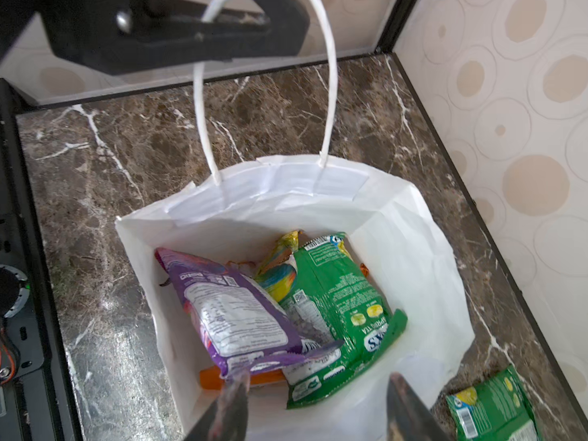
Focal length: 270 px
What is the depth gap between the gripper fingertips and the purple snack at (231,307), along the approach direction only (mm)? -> approx. 88 mm
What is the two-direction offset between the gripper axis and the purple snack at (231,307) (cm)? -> left 5.8 cm and down 4.0 cm
